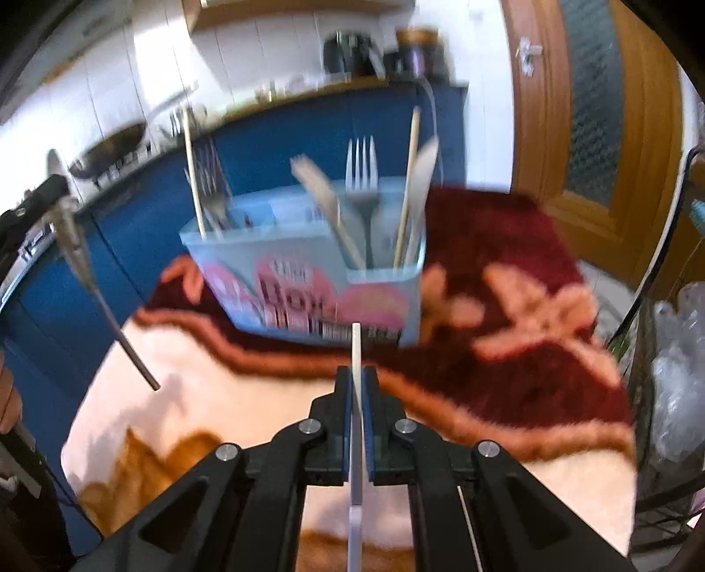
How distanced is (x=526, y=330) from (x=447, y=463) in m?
0.193

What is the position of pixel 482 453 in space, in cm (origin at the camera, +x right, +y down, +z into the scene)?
(3.7, 4.3, 6.3)

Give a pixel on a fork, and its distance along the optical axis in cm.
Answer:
[361,175], 18.6 cm

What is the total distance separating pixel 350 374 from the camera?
0.116 m

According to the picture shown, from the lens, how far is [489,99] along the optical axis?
924 millimetres

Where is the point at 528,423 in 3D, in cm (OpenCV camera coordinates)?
(11.7, 7.9, 14.0)

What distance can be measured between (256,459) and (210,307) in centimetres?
27.1

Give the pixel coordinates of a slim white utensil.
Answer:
[356,352]

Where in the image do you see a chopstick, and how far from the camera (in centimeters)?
[407, 189], 16.4 centimeters

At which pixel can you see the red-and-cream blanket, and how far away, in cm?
(506, 264), 24.9 cm

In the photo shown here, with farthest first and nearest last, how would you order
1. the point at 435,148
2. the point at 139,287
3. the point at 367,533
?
1. the point at 139,287
2. the point at 435,148
3. the point at 367,533

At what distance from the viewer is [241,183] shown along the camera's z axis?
2.201 feet

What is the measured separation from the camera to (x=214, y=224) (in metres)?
0.224

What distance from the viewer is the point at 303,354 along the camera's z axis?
219mm

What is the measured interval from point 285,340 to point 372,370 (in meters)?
0.134

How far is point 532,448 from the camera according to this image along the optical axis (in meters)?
0.128

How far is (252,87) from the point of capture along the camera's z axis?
33.91 inches

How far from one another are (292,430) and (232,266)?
15.0 cm

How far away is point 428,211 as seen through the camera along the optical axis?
350 millimetres

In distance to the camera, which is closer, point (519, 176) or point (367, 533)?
point (367, 533)

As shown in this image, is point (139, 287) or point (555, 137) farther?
point (555, 137)
